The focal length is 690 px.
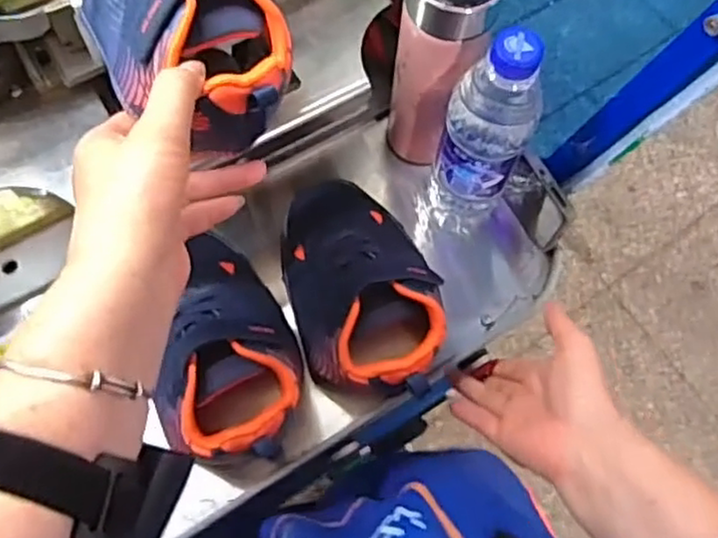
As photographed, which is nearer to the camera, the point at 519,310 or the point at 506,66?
the point at 506,66

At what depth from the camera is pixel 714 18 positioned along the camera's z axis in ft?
1.07

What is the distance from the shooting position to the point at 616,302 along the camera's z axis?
1445 mm

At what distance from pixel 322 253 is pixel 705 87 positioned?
309mm

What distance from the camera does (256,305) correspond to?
22.20 inches

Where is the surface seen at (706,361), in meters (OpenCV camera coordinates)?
(0.708, 0.180, 1.411)

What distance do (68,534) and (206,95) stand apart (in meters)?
0.20

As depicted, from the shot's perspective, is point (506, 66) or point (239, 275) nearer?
point (506, 66)

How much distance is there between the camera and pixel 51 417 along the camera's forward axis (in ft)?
0.94

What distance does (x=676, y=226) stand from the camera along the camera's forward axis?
4.940 feet

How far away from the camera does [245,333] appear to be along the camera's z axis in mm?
507

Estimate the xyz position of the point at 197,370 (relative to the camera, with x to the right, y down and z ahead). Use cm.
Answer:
(-11.1, 6.7, 50.1)

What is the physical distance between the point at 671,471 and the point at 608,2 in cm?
159.6

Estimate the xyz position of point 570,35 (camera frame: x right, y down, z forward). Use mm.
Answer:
(542, -603, 1692)

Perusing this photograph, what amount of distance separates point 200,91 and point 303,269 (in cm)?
24.0

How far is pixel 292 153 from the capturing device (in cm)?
61.8

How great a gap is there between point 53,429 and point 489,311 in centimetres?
38.1

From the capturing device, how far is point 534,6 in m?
1.72

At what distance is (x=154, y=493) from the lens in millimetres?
349

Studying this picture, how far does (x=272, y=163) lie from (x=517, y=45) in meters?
0.28
